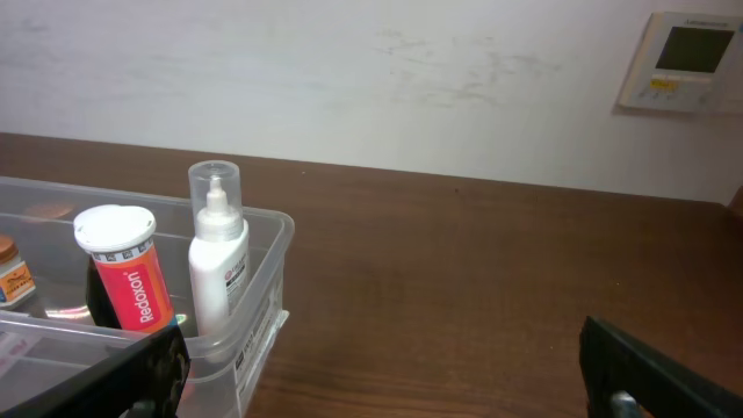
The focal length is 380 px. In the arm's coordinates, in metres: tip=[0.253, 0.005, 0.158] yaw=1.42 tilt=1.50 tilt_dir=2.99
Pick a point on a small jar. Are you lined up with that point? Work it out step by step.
Small jar: pixel (19, 274)
Going straight down, the gripper lands: below the picture
Error right in the picture ≈ -0.272 m
Error up in the picture ≈ 0.169 m
Picture right, in the arm's axes = (cos(yaw), sin(yaw)) = (cos(1.42), sin(1.42)) = (0.150, 0.989)
Picture up, in the arm's axes = (-sin(yaw), cos(yaw)) = (-0.989, 0.150)
Move = error right × picture right + error up × picture up = -0.272 × (0.150, 0.989) + 0.169 × (-0.989, 0.150) = (-0.208, -0.244) m
New position = tip + move = (0.253, 0.005) + (-0.208, -0.244) = (0.045, -0.239) m
Length of the move = √((-0.208)² + (-0.244)²) = 0.321 m
Lined up (within 0.02 m)? 0.321 ≥ 0.02, so no
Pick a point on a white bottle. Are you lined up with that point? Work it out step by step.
White bottle: pixel (217, 251)
Going straight down, the gripper lands: below the picture
Error right in the picture ≈ -0.090 m
Error up in the picture ≈ 0.128 m
Picture right, in the arm's axes = (cos(yaw), sin(yaw)) = (cos(1.42), sin(1.42)) = (0.150, 0.989)
Picture up, in the arm's axes = (-sin(yaw), cos(yaw)) = (-0.989, 0.150)
Move = error right × picture right + error up × picture up = -0.090 × (0.150, 0.989) + 0.128 × (-0.989, 0.150) = (-0.140, -0.070) m
New position = tip + move = (0.253, 0.005) + (-0.140, -0.070) = (0.113, -0.065) m
Length of the move = √((-0.140)² + (-0.070)²) = 0.157 m
Lined up (within 0.02 m)? 0.157 ≥ 0.02, so no
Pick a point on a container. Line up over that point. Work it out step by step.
Container: pixel (76, 343)
Going straight down, the gripper lands: below the picture
Error right in the picture ≈ -0.134 m
Error up in the picture ≈ 0.058 m
Picture right, in the arm's axes = (cos(yaw), sin(yaw)) = (cos(1.42), sin(1.42)) = (0.150, 0.989)
Picture up, in the arm's axes = (-sin(yaw), cos(yaw)) = (-0.989, 0.150)
Move = error right × picture right + error up × picture up = -0.134 × (0.150, 0.989) + 0.058 × (-0.989, 0.150) = (-0.077, -0.124) m
New position = tip + move = (0.253, 0.005) + (-0.077, -0.124) = (0.176, -0.119) m
Length of the move = √((-0.077)² + (-0.124)²) = 0.146 m
Lined up already (within 0.02 m)? 0.146 ≥ 0.02, so no
